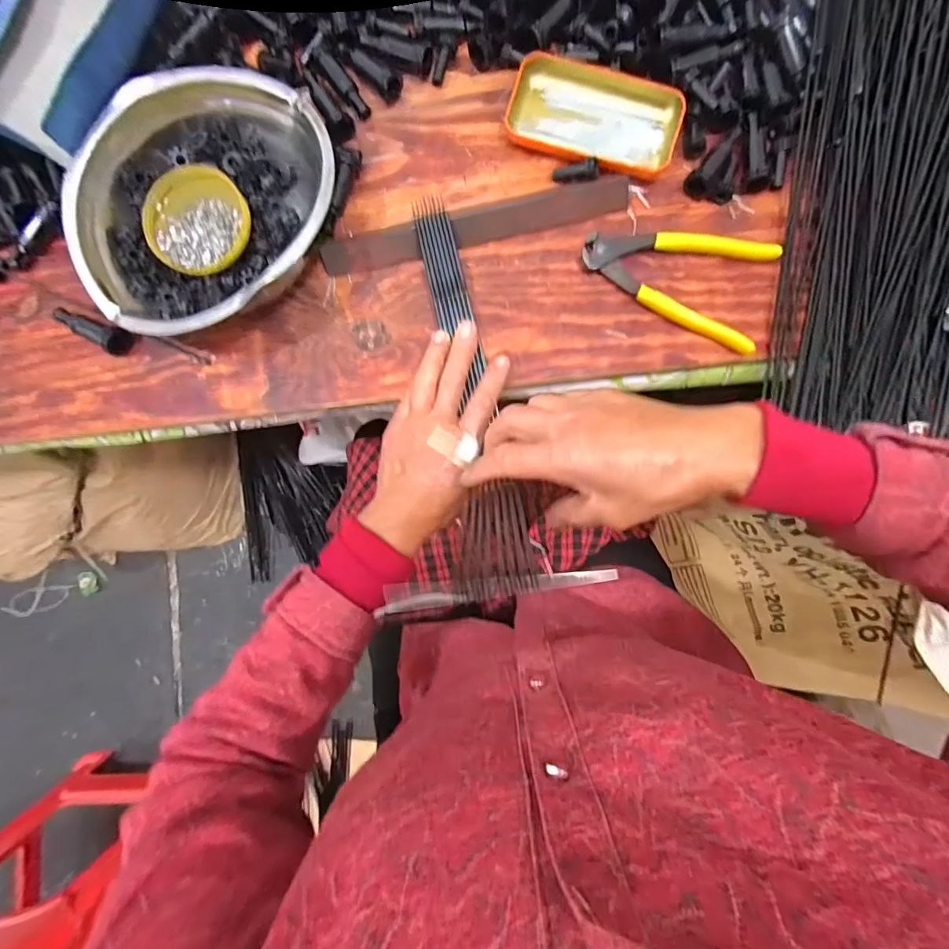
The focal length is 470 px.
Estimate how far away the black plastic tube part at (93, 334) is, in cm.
39.9
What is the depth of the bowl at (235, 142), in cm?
38.0
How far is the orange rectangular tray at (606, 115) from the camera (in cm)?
40.8
